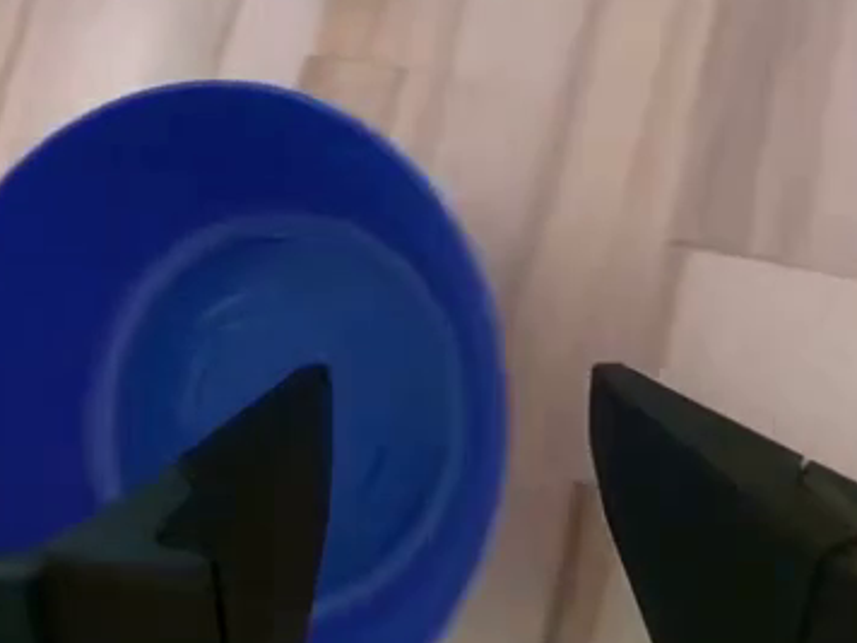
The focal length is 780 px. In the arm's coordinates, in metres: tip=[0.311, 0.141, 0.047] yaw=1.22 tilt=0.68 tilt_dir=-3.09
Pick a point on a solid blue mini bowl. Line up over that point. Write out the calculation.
Solid blue mini bowl: pixel (198, 350)
Where the gripper would land: (528, 434)
Offset right in the picture: about -0.076 m
Offset up in the picture: about 0.021 m
Picture right, in the arm's axes = (cos(yaw), sin(yaw)) = (cos(1.22), sin(1.22)) = (0.344, 0.939)
Picture up, in the arm's axes = (-sin(yaw), cos(yaw)) = (-0.939, 0.344)
Move = offset right * picture right + offset up * picture up = -0.076 * (0.344, 0.939) + 0.021 * (-0.939, 0.344) = (-0.046, -0.064) m
Target = tip + move = (0.311, 0.141) + (-0.046, -0.064) = (0.265, 0.077) m
Length of the move = sqrt((-0.046)^2 + (-0.064)^2) = 0.079 m
Lined up before the move (within 0.02 m)? 0.079 >= 0.02, so no
